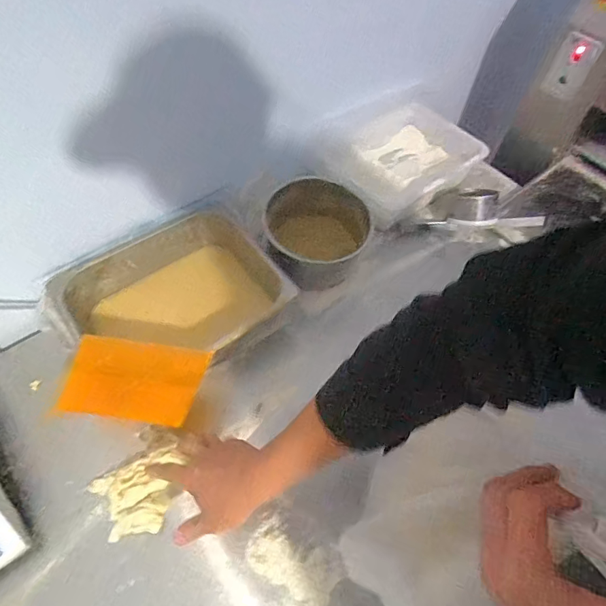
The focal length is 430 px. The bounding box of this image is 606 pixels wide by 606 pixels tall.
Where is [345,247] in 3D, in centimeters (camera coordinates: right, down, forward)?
(8.5, -11.5, 87.1)

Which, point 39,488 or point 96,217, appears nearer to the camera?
point 39,488

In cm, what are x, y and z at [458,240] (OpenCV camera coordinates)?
(32.2, -13.2, 88.8)

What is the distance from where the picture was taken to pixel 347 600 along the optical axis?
0.59 metres

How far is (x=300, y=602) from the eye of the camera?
58.4cm

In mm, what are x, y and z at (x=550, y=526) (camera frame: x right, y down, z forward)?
(166, 149, 305)

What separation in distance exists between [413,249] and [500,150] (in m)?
0.45

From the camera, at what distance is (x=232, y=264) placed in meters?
0.83

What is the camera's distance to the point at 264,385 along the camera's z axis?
2.397 ft

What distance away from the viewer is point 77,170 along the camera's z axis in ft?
2.21

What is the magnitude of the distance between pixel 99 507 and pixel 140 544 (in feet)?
0.25

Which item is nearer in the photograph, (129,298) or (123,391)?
(123,391)

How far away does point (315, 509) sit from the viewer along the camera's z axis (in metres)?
0.64

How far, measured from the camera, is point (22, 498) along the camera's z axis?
2.081 feet

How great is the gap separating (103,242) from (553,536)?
0.72 meters

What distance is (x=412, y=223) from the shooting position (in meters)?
0.88

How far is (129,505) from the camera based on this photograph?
614 mm

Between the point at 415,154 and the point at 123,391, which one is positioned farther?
the point at 415,154

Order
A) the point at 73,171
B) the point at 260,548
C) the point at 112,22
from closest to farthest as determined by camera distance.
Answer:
the point at 112,22, the point at 260,548, the point at 73,171

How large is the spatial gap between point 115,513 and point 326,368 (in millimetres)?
377

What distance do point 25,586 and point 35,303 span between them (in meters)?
0.39

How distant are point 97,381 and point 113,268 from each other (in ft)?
0.77

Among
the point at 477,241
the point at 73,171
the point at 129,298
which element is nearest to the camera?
the point at 73,171
